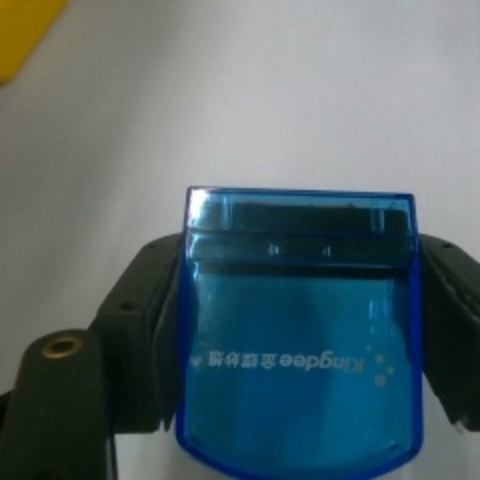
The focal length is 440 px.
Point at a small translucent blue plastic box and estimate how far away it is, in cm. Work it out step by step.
Position in the image: (303, 295)
Edge pixels: (181, 333), (419, 333)
Size in pixels = 419 − 181 = 238 px
Physical size ≈ 4.3 cm
Distance = focal length × physical size / size in pixels = 440 × 4.3 / 238 = 7.9 cm
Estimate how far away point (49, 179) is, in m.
0.15
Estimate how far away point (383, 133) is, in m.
0.17
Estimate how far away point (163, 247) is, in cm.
9.1
